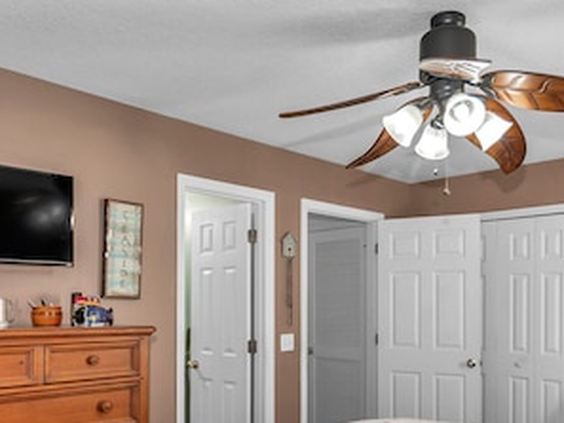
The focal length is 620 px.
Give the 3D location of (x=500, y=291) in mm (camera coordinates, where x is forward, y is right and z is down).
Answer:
(4476, 1623, 592)

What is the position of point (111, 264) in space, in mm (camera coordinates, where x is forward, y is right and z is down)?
(3290, -874, 285)

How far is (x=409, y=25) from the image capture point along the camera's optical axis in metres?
2.45

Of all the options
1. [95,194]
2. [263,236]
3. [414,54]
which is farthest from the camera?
[263,236]

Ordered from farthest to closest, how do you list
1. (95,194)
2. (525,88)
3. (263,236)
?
(263,236) → (95,194) → (525,88)

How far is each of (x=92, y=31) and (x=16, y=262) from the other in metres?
1.08

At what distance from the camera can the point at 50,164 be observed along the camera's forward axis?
3.16m

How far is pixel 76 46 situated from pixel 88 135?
0.64 metres

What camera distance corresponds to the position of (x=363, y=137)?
404cm

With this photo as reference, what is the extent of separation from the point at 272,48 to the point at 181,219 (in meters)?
1.30

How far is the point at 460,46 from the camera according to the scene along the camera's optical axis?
7.22 feet

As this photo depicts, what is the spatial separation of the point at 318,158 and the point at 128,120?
1.53 metres

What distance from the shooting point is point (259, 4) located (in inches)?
92.5

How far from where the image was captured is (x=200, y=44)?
272cm

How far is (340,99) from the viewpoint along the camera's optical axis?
3288 mm

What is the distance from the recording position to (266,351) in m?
4.07

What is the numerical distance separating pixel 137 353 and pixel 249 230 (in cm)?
148

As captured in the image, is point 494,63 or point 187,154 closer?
point 494,63

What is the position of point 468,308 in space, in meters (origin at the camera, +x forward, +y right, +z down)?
(4.40, 1.36, 0.71)

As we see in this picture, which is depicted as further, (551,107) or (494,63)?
(494,63)

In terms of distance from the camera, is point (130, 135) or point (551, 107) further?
point (130, 135)

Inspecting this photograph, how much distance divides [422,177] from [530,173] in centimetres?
91

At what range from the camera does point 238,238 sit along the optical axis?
425cm
